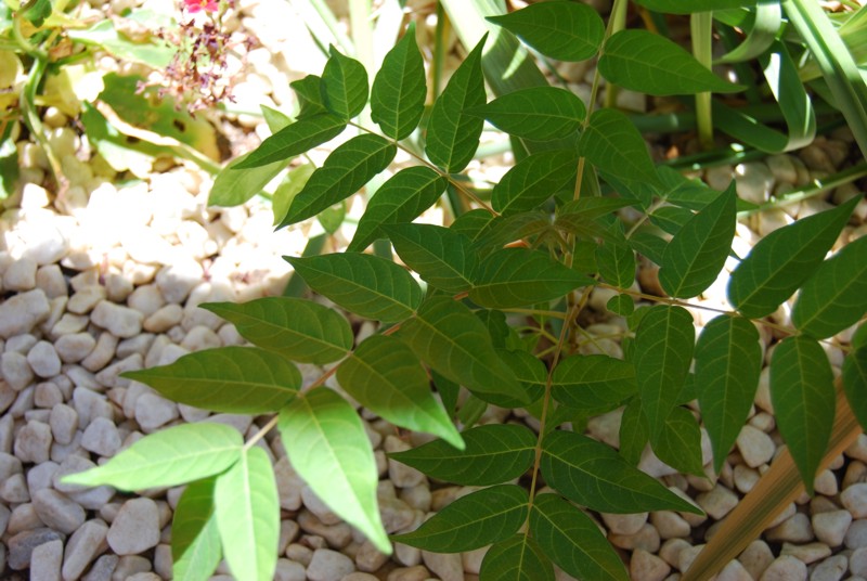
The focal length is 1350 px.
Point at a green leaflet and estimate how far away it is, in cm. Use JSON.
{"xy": [167, 459], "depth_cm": 59.8}
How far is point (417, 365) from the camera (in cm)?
61.6
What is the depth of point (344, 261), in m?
0.673
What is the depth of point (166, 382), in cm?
62.1
